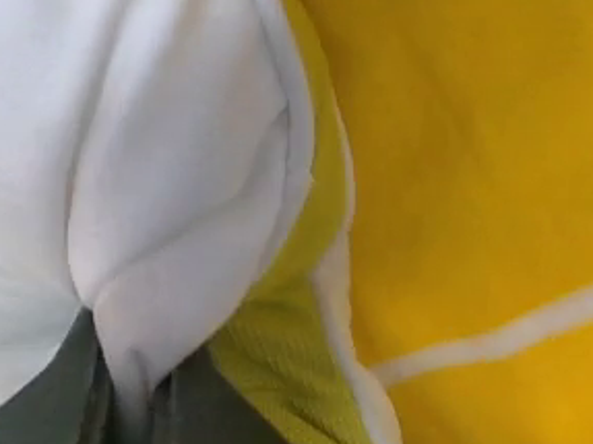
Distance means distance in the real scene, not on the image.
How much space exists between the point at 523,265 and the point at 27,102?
10.6 cm

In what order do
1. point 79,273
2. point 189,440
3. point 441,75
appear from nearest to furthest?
point 189,440, point 79,273, point 441,75

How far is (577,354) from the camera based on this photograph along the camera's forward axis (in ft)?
0.58

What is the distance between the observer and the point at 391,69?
0.505 feet

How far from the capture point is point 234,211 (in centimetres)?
11.3

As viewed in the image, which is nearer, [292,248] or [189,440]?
[189,440]

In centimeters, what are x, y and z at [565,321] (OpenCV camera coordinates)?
(5.4, 2.0, 17.5)

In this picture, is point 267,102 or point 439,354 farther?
point 439,354

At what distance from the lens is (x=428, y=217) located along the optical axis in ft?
0.55

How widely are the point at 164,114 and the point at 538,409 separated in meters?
0.12

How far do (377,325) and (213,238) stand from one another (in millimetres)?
75

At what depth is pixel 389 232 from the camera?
0.17 meters

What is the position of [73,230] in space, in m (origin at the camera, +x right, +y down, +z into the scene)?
(-0.032, 0.001, 0.112)

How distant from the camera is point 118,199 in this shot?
10.8 centimetres

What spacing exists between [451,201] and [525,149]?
17mm

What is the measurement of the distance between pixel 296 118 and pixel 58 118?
0.03 meters

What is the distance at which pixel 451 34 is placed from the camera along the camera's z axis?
0.15 meters

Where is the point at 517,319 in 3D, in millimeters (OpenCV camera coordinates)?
(45, 20, 176)

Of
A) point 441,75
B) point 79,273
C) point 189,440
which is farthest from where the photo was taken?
point 441,75

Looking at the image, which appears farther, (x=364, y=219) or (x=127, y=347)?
(x=364, y=219)

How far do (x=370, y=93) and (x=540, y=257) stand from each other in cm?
4.8

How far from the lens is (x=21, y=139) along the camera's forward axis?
111mm

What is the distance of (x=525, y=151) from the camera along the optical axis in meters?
0.16
